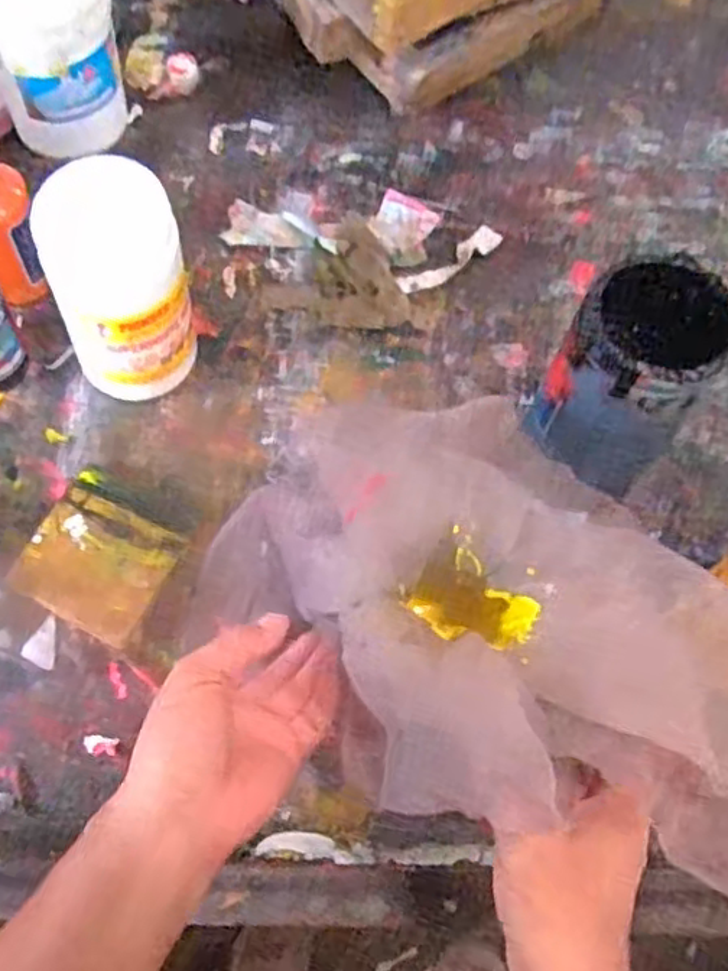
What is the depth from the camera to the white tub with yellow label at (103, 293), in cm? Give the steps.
Edges: (81, 158), (159, 397)
Physical span parallel to the image plane ≈ 18.2 cm
Span in pixels = sqrt((159 - 81)^2 + (397 - 158)^2) = 251 px
Focal length ≈ 820 px
Distance = focal length * physical span / span in pixels = 820 * 18.2 / 251 = 59.5 cm
